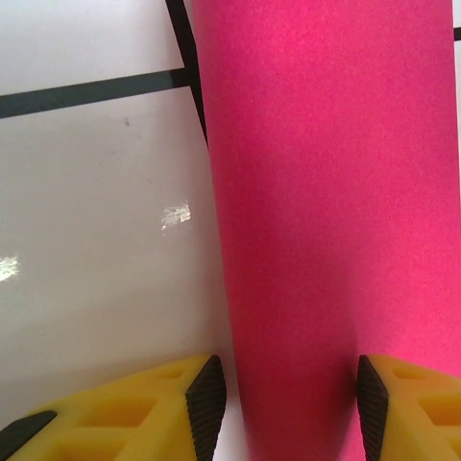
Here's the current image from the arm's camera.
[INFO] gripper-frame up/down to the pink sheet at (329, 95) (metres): up: 0.06
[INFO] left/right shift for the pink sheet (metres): right: 0.01
